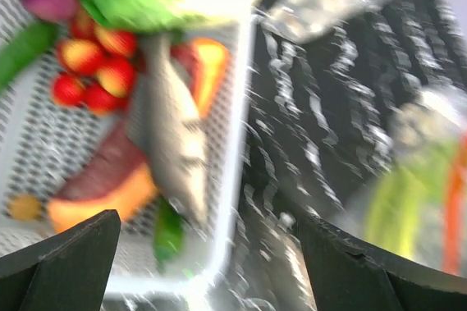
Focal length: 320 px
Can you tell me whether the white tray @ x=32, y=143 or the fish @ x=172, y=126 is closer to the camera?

the fish

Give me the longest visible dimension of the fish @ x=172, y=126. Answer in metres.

0.191 metres

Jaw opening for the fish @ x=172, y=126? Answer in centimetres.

6.1 centimetres

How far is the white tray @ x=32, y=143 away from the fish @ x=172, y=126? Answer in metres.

0.171 metres

